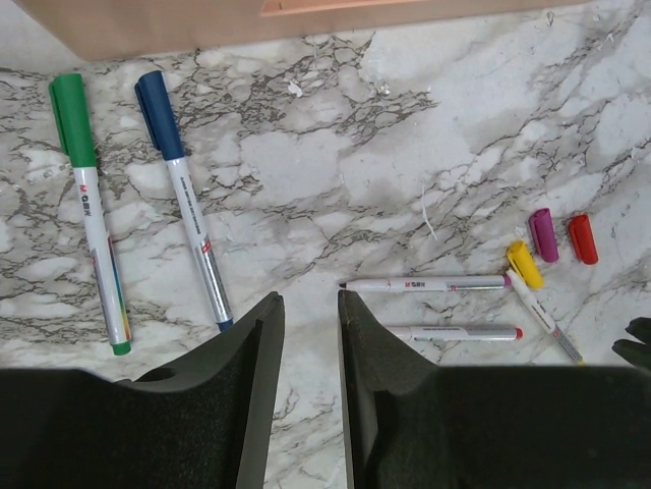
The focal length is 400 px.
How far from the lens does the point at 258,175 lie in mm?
225

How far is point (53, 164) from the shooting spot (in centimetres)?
19.2

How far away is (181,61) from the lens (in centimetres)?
20.0

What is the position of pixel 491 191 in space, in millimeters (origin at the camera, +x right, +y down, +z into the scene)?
(114, -41, 279)

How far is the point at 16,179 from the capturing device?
0.619 ft

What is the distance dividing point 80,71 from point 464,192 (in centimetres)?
23.1

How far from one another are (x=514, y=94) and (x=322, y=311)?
0.636 feet

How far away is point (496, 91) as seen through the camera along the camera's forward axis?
0.263 meters

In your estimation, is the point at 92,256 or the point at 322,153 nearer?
the point at 92,256

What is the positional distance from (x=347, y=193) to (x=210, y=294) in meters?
0.100

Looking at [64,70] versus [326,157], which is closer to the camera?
[64,70]

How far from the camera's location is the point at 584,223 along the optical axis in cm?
29.9

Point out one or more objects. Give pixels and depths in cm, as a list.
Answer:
- uncapped pens (427, 284): 26.6 cm
- green-capped pen (92, 204): 19.3 cm
- blue-capped pen (183, 194): 20.6 cm

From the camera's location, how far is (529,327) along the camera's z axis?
1.046 feet

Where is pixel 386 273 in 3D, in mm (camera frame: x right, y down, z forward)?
(38, 16, 265)

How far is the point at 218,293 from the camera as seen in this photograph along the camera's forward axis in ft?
0.728

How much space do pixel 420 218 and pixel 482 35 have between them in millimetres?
122

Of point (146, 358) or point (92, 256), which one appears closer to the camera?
point (92, 256)
